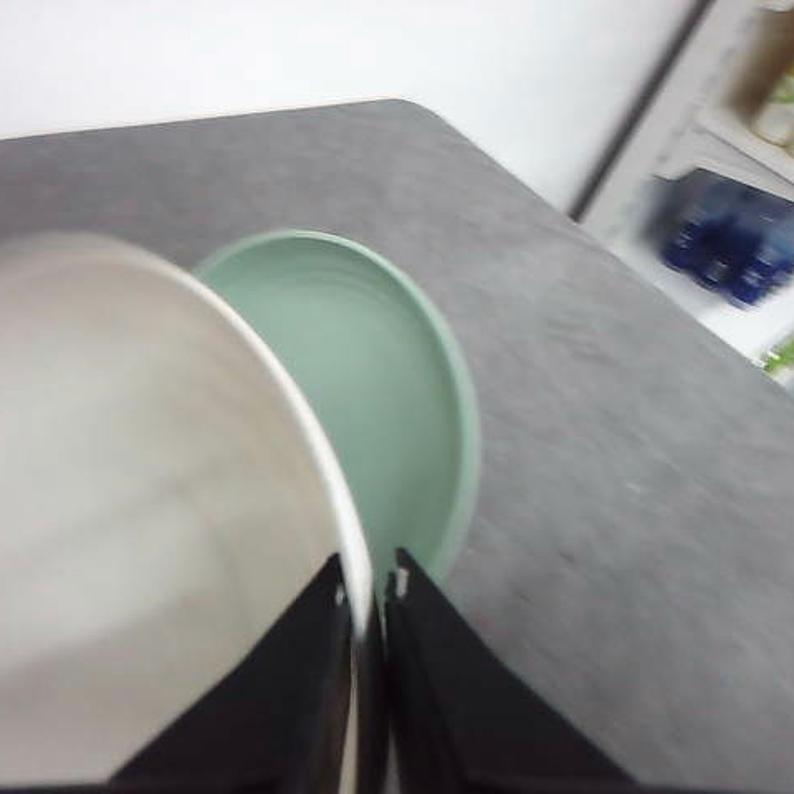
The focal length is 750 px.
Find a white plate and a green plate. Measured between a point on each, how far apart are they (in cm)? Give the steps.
White plate: at (86, 488), depth ≈ 18.4 cm
Green plate: at (358, 334), depth ≈ 36.1 cm
Offset across the image ≈ 8.2 cm
Depth offset = 36.1 − 18.4 = 17.7 cm
Total distance = √(offset across the image² + depth offset²) = √(8.2² + 17.7²) = 19.5 cm
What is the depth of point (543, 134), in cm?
120.5
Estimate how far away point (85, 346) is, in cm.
18.3
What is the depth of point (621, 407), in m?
0.634
